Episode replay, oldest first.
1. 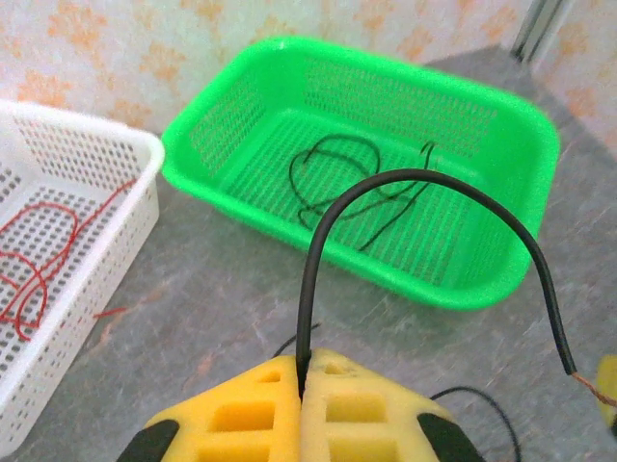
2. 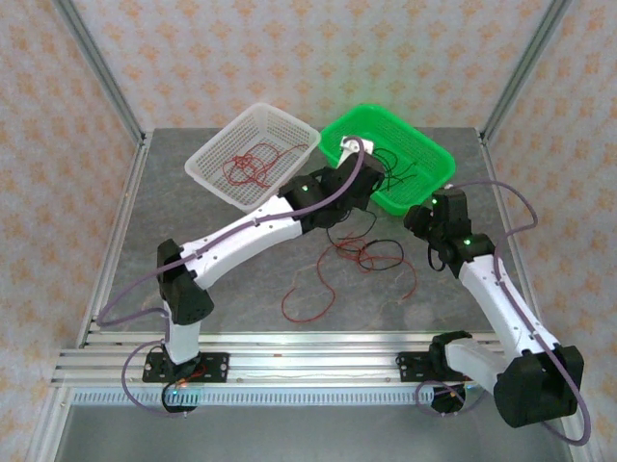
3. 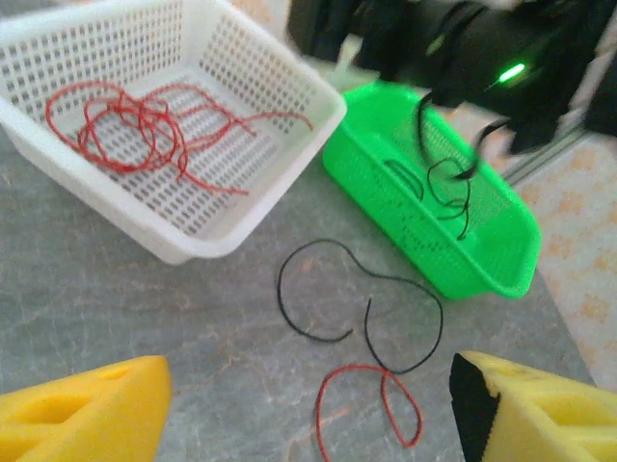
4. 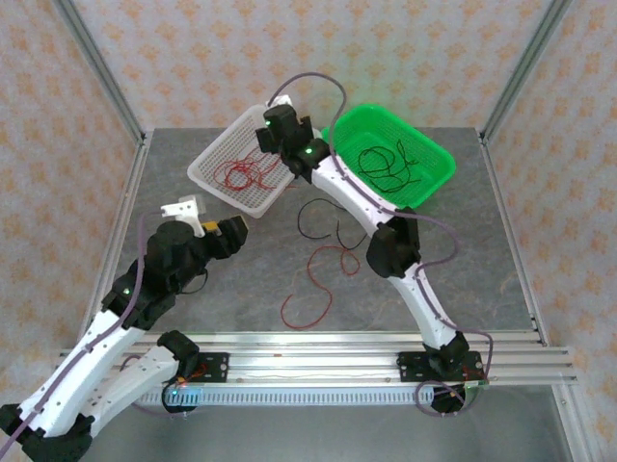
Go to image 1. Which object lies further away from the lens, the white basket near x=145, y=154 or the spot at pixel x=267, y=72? the spot at pixel x=267, y=72
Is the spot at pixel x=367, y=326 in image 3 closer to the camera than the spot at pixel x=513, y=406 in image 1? no
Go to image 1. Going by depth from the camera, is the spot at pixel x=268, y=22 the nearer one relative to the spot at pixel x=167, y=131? no
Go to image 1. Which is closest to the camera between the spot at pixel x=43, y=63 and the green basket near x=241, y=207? the green basket near x=241, y=207
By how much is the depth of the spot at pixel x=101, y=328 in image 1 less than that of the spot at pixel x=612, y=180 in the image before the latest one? 34.6 cm
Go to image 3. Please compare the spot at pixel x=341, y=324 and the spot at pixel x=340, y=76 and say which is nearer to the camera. the spot at pixel x=341, y=324
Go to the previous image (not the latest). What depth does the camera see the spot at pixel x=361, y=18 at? 23.9 cm
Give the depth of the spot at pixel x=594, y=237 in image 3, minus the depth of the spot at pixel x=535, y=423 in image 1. 41.6 cm
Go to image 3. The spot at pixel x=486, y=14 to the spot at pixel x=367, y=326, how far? 35.1 cm
